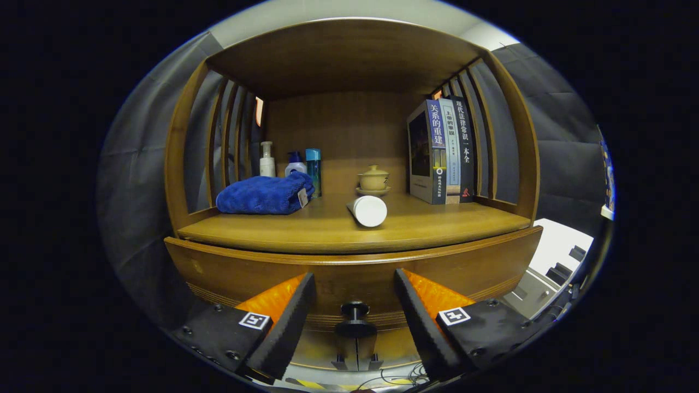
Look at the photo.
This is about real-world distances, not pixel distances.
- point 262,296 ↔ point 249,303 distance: 1.3 cm
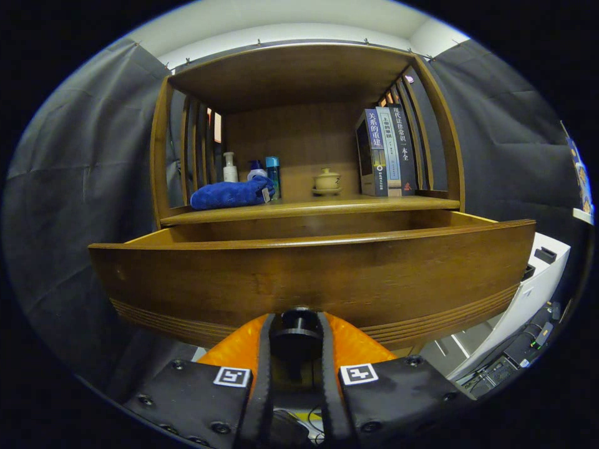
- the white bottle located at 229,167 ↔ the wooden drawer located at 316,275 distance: 56.4 cm
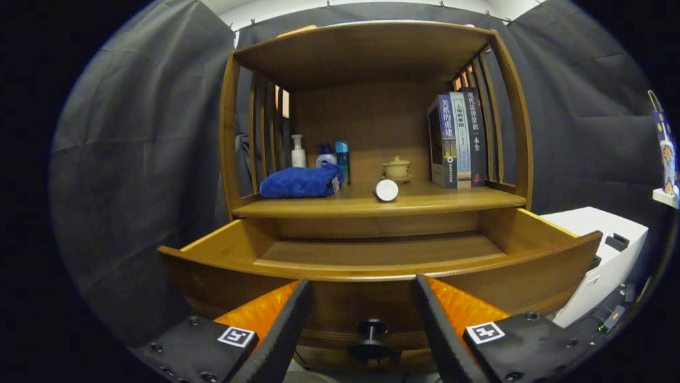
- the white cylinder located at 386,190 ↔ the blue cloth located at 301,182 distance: 19.3 cm
